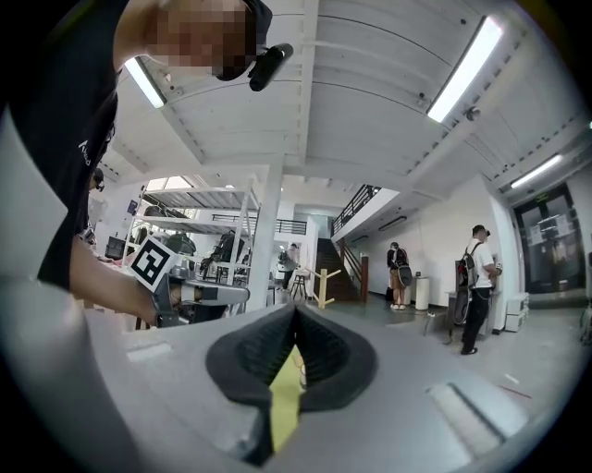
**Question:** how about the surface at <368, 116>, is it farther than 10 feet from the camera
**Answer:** Nope

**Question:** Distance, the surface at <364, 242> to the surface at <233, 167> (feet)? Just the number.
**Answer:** 18.9

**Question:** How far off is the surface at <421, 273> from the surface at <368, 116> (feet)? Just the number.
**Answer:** 12.3

